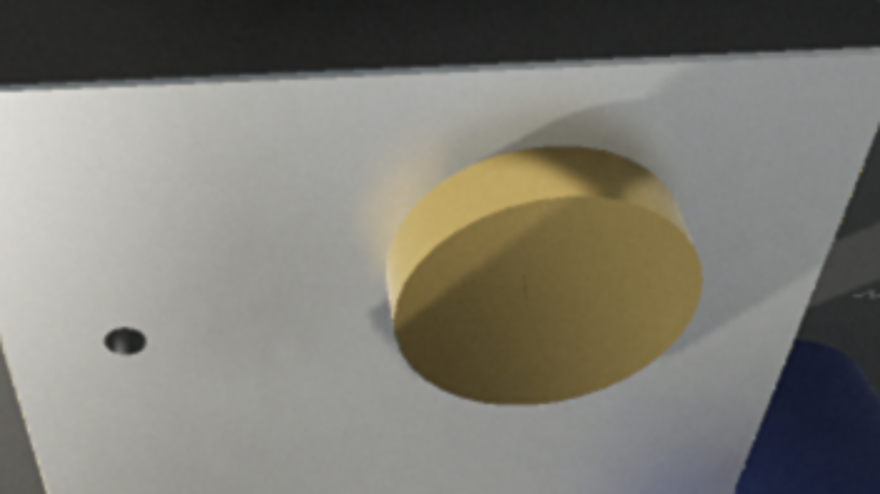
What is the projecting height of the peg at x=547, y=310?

0.8cm

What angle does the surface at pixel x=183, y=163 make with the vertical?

90 deg

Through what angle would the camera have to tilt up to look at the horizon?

44 deg

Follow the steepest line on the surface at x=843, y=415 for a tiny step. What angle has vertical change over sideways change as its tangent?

86 deg

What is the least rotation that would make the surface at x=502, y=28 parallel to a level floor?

90 deg

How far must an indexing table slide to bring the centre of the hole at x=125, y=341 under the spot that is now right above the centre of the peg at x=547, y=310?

5.3cm

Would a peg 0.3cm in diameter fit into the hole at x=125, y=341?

yes

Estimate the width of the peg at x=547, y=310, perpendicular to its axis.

3.7cm

